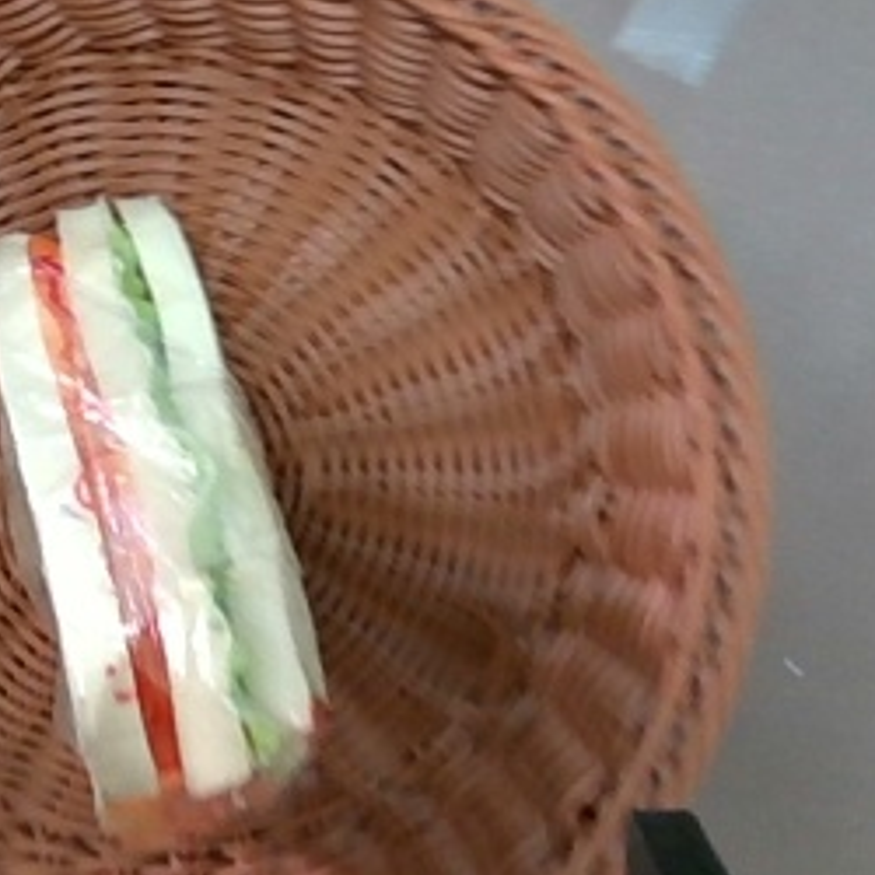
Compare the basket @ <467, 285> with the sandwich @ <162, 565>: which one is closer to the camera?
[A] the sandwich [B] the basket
[A]
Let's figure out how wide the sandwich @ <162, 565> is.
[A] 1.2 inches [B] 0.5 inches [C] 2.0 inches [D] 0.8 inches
[C]
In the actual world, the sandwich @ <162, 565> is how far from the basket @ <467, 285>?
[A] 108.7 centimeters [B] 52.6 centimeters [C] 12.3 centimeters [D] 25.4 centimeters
[C]
